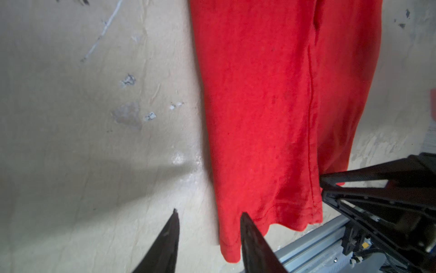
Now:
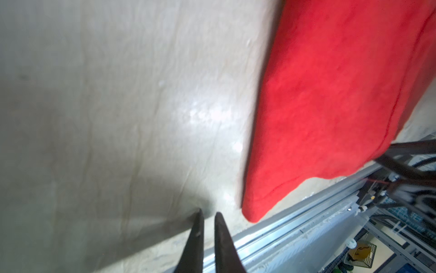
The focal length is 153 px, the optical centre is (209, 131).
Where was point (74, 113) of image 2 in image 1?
[109, 218]
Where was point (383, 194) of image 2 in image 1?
[368, 242]
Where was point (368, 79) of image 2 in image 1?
[285, 166]
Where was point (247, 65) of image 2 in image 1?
[196, 179]
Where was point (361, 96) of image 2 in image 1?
[285, 176]
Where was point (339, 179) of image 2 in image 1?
[305, 232]
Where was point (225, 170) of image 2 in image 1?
[192, 236]
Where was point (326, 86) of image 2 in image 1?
[250, 178]
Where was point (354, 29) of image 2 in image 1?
[258, 149]
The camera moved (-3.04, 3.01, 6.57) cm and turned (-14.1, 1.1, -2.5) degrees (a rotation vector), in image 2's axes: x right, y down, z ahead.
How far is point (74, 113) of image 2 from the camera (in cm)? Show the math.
In image 1: (109, 218)
Lens distortion: small, but non-square pixels can throw off triangulation
Depth by eye ≈ 4.6 cm
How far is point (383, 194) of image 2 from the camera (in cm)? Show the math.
In image 1: (368, 242)
Lens distortion: small, but non-square pixels can throw off triangulation
Depth by eye ≈ 31.9 cm
